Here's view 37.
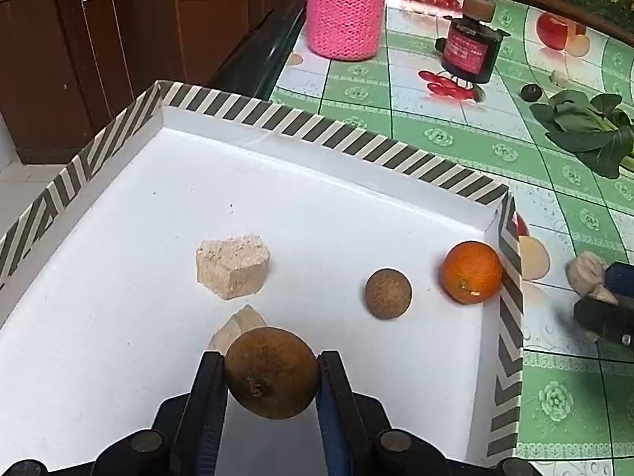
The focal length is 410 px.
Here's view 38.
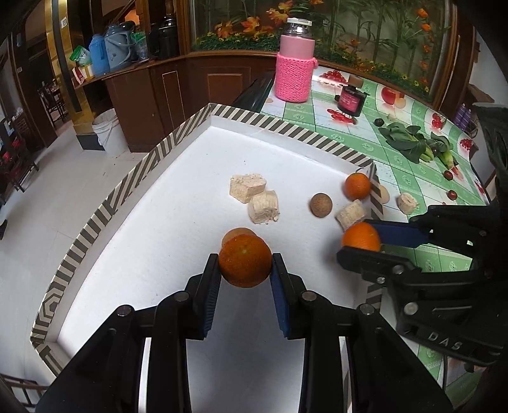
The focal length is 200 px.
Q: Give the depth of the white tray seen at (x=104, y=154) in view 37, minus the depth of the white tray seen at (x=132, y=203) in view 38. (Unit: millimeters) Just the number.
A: 41
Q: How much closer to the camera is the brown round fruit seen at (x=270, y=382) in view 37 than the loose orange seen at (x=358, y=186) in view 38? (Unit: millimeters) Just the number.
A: 79
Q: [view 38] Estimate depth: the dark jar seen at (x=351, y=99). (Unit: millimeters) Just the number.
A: 319
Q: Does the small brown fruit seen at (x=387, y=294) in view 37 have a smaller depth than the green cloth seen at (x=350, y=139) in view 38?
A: Yep.
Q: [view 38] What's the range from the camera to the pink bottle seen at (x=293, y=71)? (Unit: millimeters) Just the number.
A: 297
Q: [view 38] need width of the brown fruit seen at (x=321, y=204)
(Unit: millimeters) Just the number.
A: 23
